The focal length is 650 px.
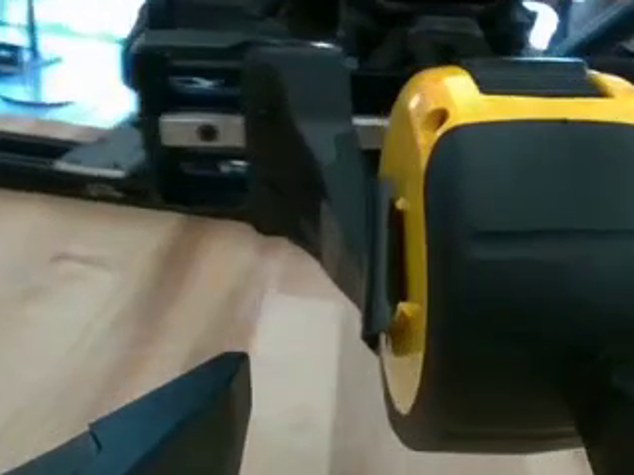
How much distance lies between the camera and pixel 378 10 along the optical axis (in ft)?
0.679

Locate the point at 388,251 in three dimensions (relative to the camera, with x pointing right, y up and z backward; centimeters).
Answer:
(1.3, -0.3, -11.6)

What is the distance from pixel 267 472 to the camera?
259 mm

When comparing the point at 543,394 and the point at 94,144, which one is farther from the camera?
the point at 94,144

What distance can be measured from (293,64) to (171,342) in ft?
0.671

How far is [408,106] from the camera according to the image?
0.119 metres

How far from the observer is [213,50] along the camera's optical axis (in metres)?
0.188

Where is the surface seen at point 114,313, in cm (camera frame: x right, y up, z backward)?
(-10.9, -4.1, -35.5)

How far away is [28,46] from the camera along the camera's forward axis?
146.85 inches

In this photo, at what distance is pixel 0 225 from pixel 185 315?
0.160 m

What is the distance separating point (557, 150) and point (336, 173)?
55mm

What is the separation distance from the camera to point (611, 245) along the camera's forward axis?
96mm

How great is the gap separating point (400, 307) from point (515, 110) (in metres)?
0.039

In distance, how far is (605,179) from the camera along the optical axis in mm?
101

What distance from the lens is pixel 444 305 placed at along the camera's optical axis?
0.098 metres

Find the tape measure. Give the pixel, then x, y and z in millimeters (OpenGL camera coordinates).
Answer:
[543, 259], at (34, -3, -96)

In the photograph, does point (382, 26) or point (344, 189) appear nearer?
point (344, 189)

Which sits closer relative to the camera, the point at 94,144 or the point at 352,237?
the point at 352,237
